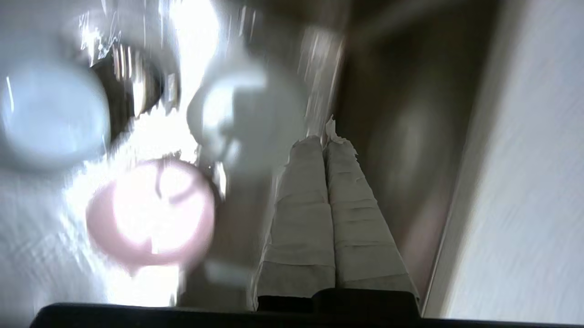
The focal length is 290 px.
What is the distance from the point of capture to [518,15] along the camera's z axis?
16.8 cm

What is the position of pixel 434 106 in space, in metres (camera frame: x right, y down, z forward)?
(0.101, -0.042, 0.208)

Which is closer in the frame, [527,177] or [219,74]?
[527,177]

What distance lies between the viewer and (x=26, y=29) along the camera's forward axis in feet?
0.947

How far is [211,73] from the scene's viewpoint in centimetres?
34.1

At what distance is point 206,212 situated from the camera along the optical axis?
0.341m

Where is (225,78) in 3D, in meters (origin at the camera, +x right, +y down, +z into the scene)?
(-0.080, -0.102, 0.345)

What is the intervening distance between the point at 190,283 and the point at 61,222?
15.6cm

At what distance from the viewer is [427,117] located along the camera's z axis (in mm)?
213

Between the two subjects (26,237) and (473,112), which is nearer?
(473,112)

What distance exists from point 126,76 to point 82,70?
4.1cm

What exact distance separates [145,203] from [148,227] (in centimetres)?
2.7

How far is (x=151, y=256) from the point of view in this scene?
12.84 inches

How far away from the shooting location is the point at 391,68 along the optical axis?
0.259m

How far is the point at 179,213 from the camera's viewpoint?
1.099ft

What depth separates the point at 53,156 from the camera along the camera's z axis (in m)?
0.310

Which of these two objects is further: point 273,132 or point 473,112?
point 273,132

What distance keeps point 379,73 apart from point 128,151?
0.921 ft

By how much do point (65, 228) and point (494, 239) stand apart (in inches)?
15.85

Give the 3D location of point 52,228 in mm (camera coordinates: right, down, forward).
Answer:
(-262, 69, 318)

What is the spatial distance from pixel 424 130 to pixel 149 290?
33.9 cm
